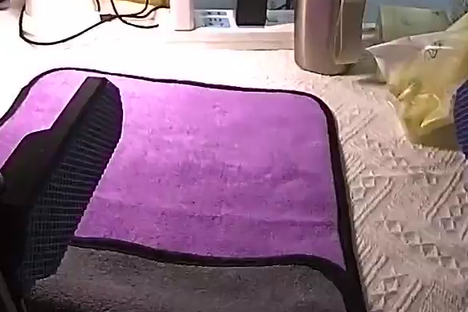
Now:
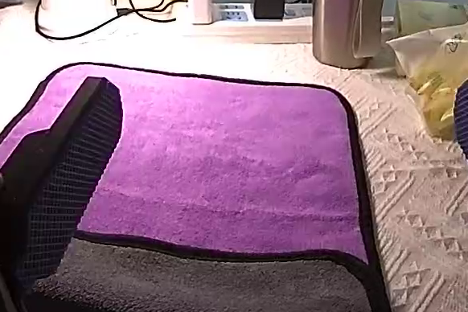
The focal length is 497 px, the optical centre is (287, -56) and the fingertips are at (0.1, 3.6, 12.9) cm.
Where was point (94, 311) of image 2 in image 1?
out of view
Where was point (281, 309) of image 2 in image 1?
out of view
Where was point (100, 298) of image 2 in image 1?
[77, 301]
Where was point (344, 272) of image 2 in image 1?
[321, 277]
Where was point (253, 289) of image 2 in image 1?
[229, 293]
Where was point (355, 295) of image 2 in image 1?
[331, 300]
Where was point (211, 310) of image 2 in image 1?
out of view
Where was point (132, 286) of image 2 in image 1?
[109, 289]
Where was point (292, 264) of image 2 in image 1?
[268, 269]
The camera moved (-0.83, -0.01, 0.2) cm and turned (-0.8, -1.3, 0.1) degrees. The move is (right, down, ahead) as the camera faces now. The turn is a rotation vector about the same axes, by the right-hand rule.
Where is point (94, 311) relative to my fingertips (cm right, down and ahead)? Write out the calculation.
In image 1: out of view, so can't triangulate
Depth by eye: about 19.6 cm
Right of the camera: about -10.3 cm
Down from the camera: about 19.6 cm
From the fingertips = (right, down, depth) - fingertips = (-10.3, 19.6, 19.6) - (0.1, 3.6, 12.9) = (-10.4, 16.0, 6.7) cm
Would the fingertips close on that exact spot? no
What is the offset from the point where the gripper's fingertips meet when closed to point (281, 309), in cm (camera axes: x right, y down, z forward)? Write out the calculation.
In image 1: out of view, so can't triangulate
Depth by eye: about 21.6 cm
Right of the camera: about -0.4 cm
Down from the camera: about 19.8 cm
From the fingertips = (right, down, depth) - fingertips = (-0.4, 19.8, 21.6) - (0.1, 3.6, 12.9) = (-0.5, 16.2, 8.7) cm
Would the fingertips close on that exact spot? no
